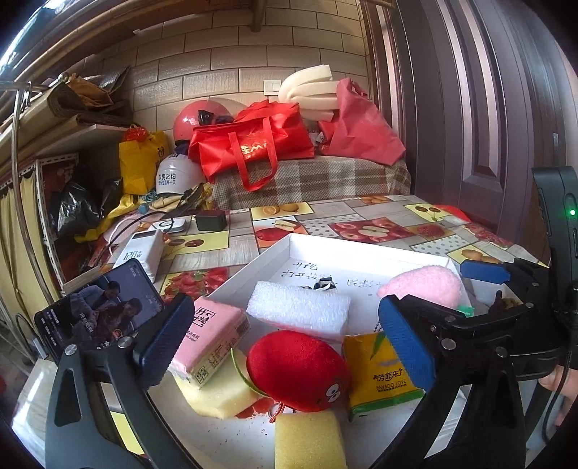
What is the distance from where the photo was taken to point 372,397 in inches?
4.37

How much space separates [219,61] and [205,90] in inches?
6.71

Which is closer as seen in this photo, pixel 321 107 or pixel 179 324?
pixel 179 324

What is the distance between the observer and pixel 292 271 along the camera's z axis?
1.038 feet

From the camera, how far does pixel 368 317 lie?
8.70 inches

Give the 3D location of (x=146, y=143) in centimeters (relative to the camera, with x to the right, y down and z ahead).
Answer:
(-54.3, -36.3, 68.9)

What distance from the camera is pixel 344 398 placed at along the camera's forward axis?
0.12 m

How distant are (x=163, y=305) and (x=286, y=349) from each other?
182 mm

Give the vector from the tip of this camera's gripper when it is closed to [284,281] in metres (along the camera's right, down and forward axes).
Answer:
(-0.002, 0.025, 0.164)

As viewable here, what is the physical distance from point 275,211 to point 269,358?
48.6 cm

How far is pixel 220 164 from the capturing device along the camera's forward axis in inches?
25.77

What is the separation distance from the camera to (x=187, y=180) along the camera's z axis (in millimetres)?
758

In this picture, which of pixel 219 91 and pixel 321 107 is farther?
pixel 219 91

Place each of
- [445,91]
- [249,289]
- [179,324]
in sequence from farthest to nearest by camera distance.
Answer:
[445,91] > [249,289] > [179,324]

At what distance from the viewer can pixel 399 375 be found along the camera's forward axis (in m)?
0.12

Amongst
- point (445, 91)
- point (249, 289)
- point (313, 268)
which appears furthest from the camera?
point (445, 91)

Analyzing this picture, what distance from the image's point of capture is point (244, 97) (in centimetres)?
89.0

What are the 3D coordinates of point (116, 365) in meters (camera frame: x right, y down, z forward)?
(-0.057, 0.044, 0.049)

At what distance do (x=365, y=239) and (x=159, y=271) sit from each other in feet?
1.24

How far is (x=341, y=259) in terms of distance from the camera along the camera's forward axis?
1.051ft

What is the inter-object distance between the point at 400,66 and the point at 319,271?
0.97 m

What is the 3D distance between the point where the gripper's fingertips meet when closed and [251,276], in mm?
144

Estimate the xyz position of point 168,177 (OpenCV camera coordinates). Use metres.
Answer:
(-0.445, -0.223, 0.735)

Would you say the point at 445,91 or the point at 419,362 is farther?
the point at 445,91

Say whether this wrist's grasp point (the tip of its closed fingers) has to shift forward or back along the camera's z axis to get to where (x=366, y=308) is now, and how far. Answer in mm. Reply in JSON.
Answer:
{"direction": "forward", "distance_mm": 105}

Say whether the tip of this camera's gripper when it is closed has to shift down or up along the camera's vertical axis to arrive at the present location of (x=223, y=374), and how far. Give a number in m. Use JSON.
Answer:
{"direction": "down", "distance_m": 0.065}

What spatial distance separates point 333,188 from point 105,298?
28.46 inches
